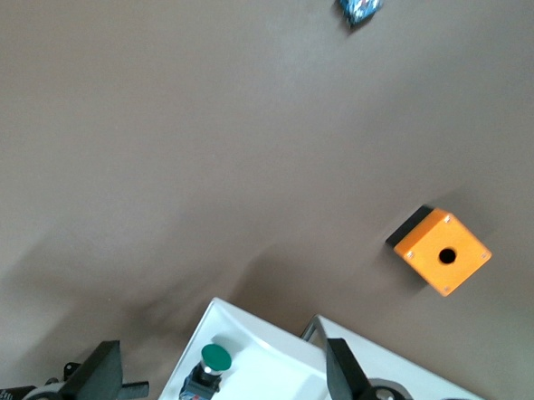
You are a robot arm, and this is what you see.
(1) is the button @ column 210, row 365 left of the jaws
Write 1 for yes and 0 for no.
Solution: 1
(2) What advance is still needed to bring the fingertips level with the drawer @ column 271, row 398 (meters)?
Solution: 0.25m
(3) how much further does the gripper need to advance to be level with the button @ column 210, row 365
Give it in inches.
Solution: 8in
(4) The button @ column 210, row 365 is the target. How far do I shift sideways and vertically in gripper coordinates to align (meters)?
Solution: Left by 0.03m / down by 0.13m
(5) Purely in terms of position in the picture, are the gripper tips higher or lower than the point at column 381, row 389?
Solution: Higher
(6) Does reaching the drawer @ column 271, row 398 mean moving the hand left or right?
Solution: Right
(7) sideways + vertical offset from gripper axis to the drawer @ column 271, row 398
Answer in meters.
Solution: Right by 0.04m / down by 0.19m
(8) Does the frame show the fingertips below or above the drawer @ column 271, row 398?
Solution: Above
